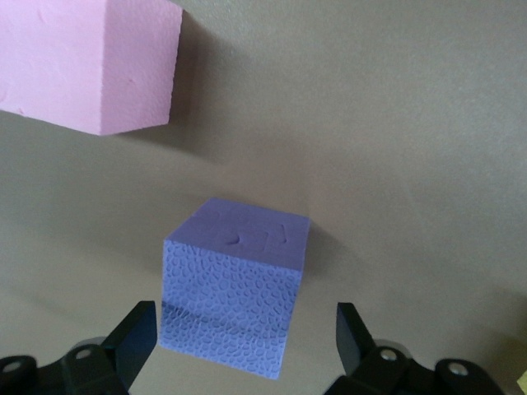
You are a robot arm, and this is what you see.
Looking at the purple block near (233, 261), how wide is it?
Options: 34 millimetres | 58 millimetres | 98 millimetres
58 millimetres
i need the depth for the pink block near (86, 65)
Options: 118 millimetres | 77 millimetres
118 millimetres
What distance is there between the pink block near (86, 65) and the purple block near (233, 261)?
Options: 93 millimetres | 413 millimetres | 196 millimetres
93 millimetres
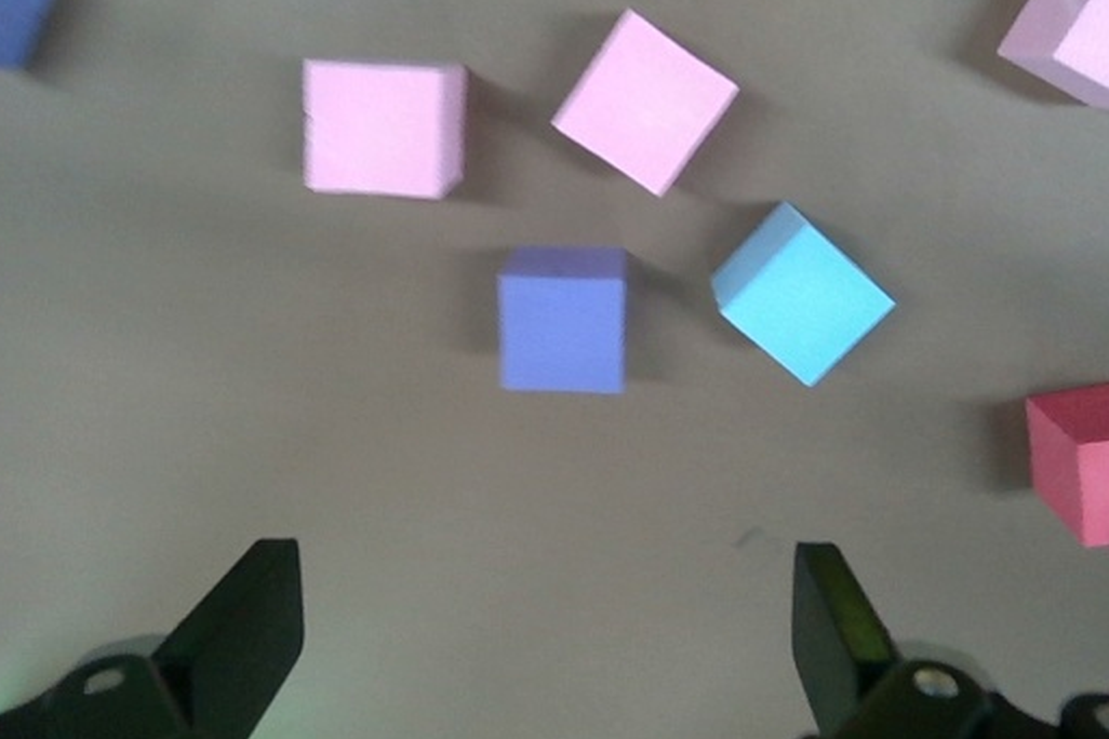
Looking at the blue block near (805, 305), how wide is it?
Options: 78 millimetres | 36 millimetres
78 millimetres
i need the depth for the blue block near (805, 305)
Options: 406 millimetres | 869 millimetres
406 millimetres
